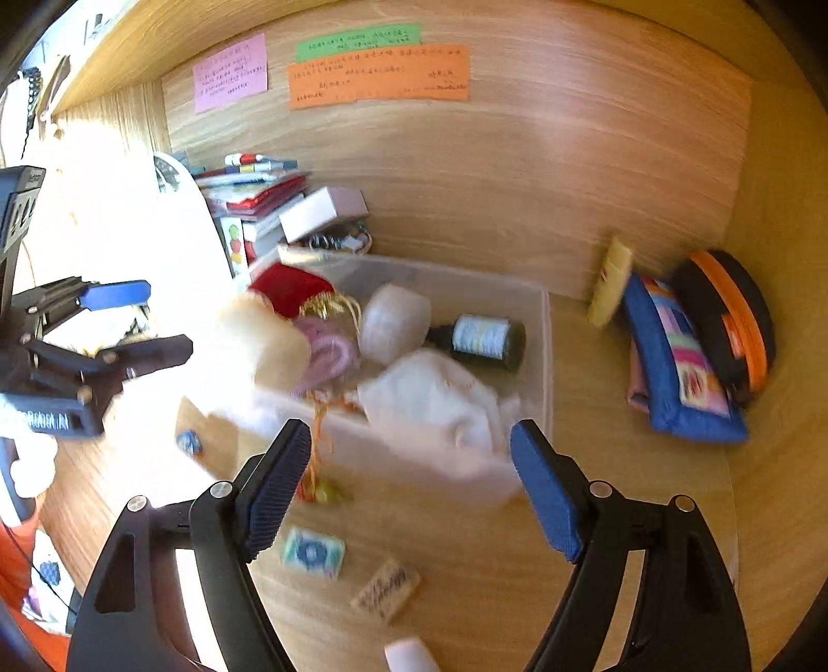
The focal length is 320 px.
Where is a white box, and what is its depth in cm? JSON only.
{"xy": [320, 209], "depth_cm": 29.3}
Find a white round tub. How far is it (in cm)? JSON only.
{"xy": [395, 323], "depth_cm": 23.1}
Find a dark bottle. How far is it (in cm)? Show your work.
Position in the image: (483, 338)
Endpoints: (472, 364), (479, 315)
Apparent size = √((479 - 472)² + (364 - 315)²) = 49 px
Actual size ≈ 3.8 cm
Depth = focal length · actual size / apparent size = 320 · 3.8 / 49 = 24.8 cm
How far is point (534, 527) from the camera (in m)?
0.17
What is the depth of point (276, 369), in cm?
18.4
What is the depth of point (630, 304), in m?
0.26
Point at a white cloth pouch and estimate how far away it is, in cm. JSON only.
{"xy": [435, 402], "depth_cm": 16.1}
